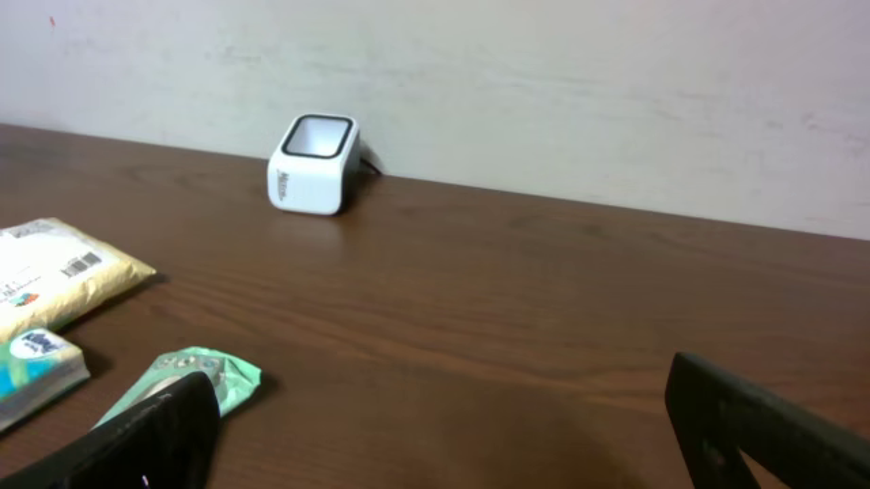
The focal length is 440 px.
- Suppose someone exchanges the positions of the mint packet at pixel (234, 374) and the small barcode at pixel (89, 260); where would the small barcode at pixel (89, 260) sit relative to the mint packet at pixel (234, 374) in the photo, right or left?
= right
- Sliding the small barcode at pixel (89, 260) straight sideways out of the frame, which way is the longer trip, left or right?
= right
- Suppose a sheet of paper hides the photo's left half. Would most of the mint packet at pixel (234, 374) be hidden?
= yes
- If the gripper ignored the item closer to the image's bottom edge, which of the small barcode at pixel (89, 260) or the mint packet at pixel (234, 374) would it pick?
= the small barcode
